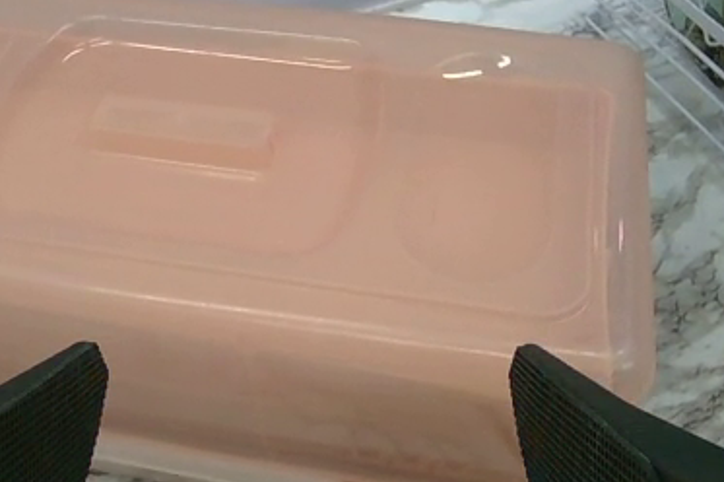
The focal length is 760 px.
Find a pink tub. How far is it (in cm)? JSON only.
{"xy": [239, 220], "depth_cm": 30.9}
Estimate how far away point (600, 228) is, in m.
0.298
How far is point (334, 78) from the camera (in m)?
0.352
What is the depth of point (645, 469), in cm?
8.6
